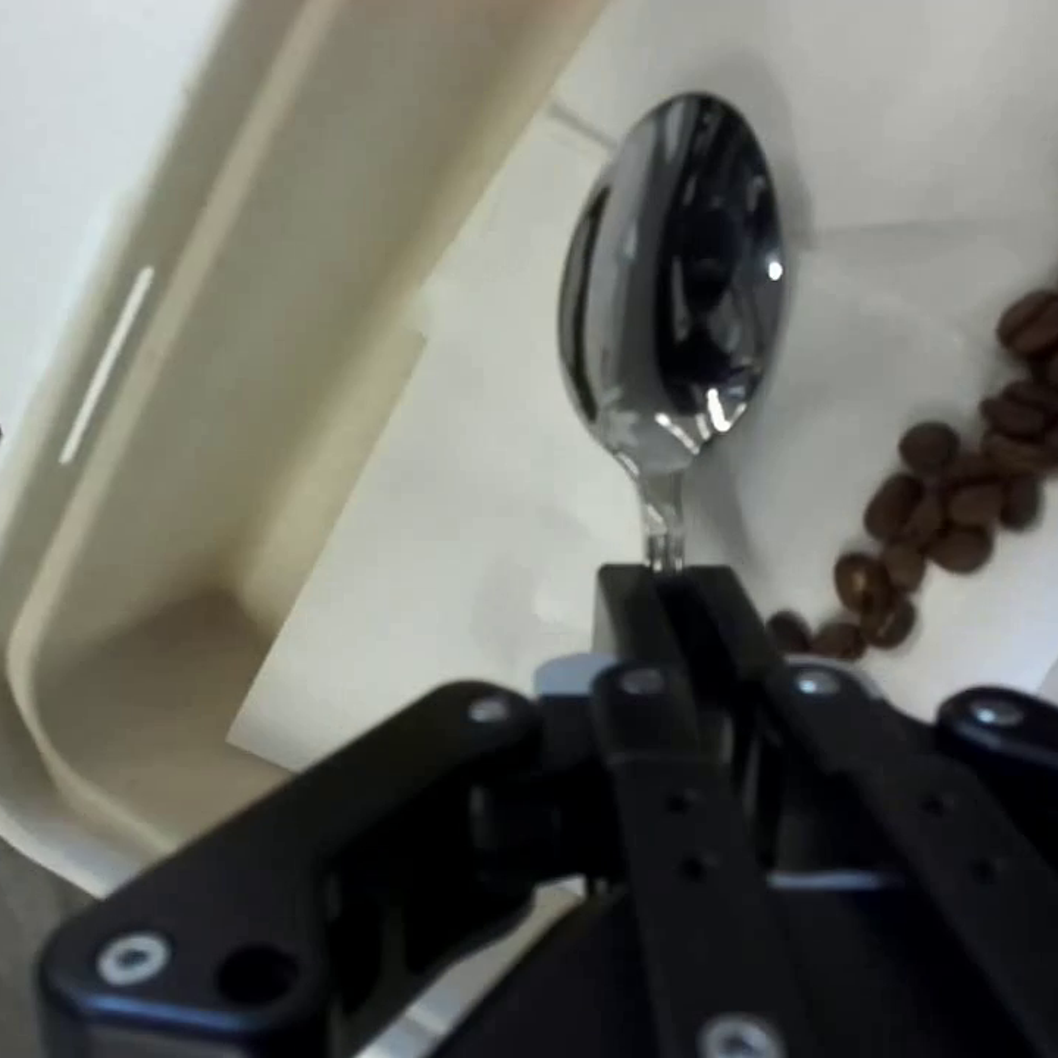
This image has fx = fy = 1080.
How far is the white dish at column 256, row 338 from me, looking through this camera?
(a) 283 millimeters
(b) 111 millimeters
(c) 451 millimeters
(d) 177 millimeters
d
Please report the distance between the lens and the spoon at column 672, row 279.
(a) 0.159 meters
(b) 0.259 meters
a
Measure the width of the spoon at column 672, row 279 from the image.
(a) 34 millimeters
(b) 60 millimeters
a
